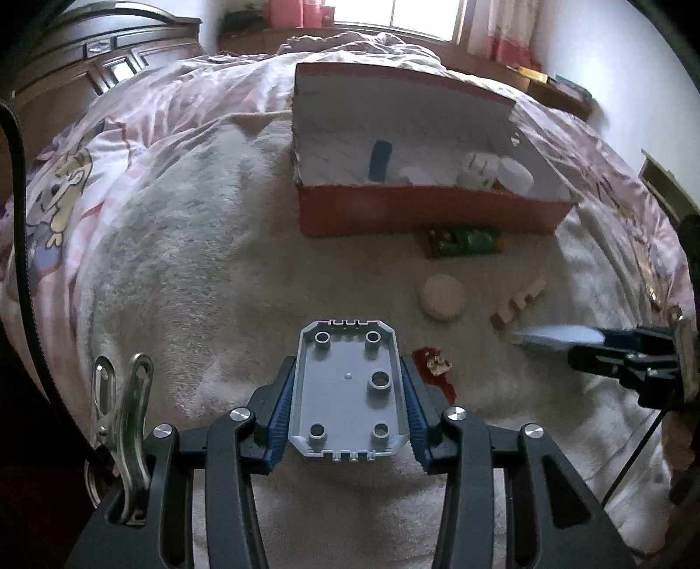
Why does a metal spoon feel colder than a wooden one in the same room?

Metal conducts heat away from your hand faster than wood does, so it feels colder at the same temperature.

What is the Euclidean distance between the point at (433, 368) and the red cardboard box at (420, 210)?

~109 mm

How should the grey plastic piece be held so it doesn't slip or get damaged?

Grip it evenly by its two opposite sides, firmly enough to hold it but without squeezing hard.

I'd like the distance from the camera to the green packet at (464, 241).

~196 mm

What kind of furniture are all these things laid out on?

A bed with a blanket

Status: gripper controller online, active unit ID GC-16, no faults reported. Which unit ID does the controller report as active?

GC-16

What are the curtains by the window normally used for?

Blocking light and giving privacy

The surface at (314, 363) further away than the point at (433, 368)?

no

